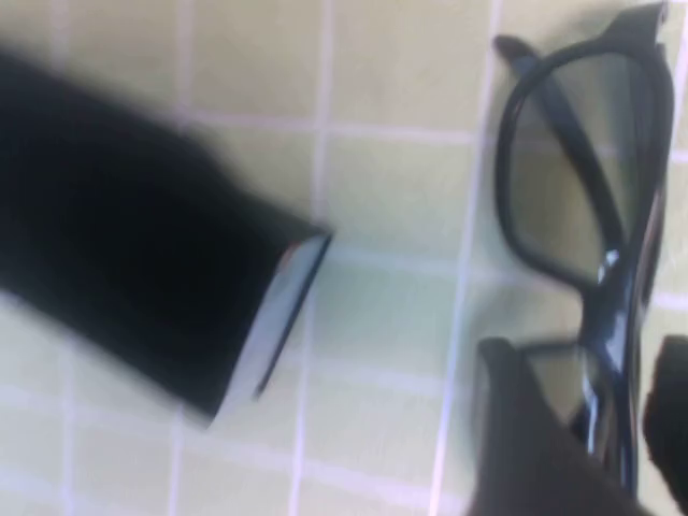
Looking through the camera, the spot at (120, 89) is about 22.7 cm away.
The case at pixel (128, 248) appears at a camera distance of 19.8 cm.
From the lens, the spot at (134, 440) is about 25.0 cm away.
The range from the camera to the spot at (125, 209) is 19.7 cm.
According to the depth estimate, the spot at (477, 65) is 19.3 cm from the camera.
